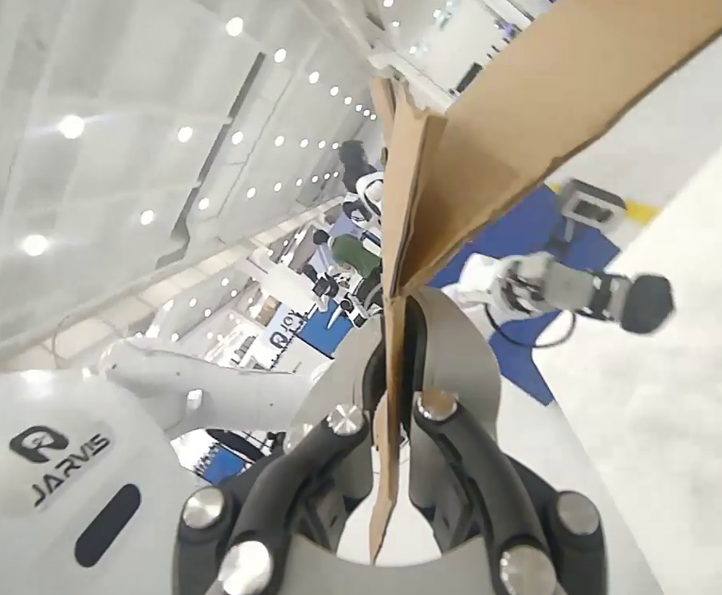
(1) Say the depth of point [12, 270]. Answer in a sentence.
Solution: It's roughly 11.3 ft from the lens.
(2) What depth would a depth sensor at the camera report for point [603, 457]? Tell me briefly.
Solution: Depth: 1.4 ft.
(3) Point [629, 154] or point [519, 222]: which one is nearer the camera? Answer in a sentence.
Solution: Point [519, 222] sits closer.
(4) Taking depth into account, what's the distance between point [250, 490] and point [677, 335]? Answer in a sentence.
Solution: I'd say 1.8 ft.
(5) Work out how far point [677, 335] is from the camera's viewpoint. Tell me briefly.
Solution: Roughly 1.4 ft.
